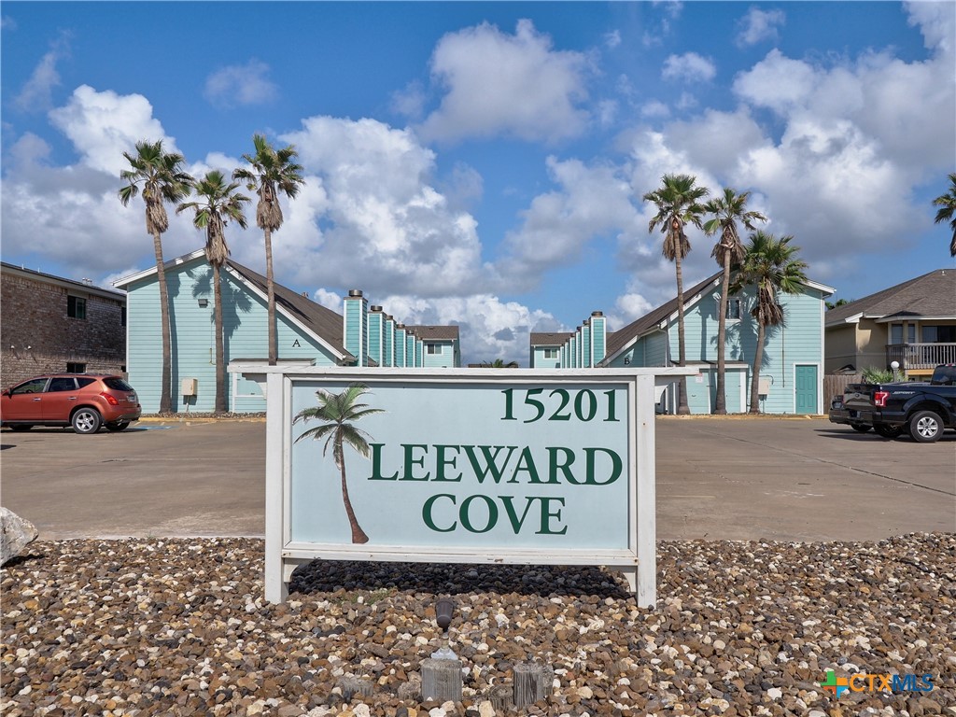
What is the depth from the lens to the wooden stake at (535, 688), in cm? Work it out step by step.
Edges: (528, 661), (528, 706)
True span parallel to the image plane ~ 19.5 cm
Span in pixels = 706 - 661 = 45 px
Focal length ~ 690 px
Depth = focal length * true span / span in pixels = 690 * 19.5 / 45 = 299.0 cm
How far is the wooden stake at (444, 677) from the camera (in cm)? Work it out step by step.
Edges: (441, 659), (441, 703)
True span parallel to the image plane ~ 19.5 cm
Span in pixels = 703 - 659 = 44 px
Depth = focal length * true span / span in pixels = 690 * 19.5 / 44 = 305.8 cm
